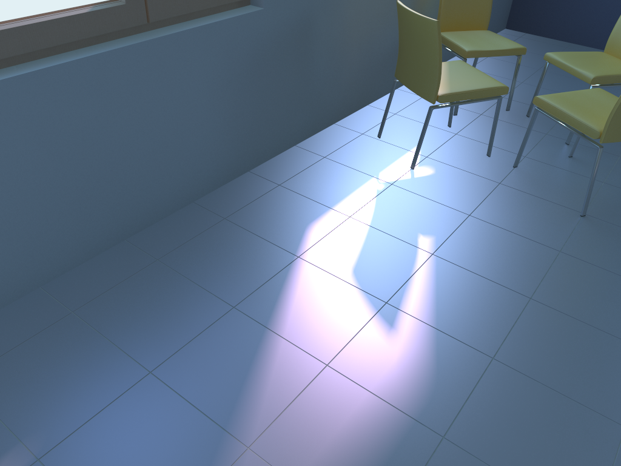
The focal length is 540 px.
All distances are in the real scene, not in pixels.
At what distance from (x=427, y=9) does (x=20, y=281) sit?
9.20ft

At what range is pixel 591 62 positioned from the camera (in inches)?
114

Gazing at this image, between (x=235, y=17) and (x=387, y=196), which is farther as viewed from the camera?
(x=387, y=196)

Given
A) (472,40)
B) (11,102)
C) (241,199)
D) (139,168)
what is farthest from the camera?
(472,40)

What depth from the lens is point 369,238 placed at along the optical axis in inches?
85.1

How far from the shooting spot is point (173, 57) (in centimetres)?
193

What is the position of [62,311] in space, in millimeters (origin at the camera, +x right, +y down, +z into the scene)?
(-814, 257, 1763)

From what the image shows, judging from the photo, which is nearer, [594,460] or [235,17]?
[594,460]

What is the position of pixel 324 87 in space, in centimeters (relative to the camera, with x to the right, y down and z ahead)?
(7, -76, 279)

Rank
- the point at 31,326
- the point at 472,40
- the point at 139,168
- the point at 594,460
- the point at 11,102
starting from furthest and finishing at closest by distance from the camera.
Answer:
1. the point at 472,40
2. the point at 139,168
3. the point at 31,326
4. the point at 11,102
5. the point at 594,460

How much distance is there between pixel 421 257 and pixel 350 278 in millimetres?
316

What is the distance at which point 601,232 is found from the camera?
7.45 ft

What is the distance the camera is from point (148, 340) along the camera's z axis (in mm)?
1682

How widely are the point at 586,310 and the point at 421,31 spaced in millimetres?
1326

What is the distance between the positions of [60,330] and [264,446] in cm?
77

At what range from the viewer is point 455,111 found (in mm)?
3156

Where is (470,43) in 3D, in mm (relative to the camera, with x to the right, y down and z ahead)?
(913, -1079, 3061)

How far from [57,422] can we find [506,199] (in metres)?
1.98

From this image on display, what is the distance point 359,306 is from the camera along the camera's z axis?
185 centimetres

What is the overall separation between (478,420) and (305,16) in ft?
6.02

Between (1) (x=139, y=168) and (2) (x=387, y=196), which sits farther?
(2) (x=387, y=196)

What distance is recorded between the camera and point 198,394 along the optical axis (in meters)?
1.53

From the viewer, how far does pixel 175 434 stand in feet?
4.68
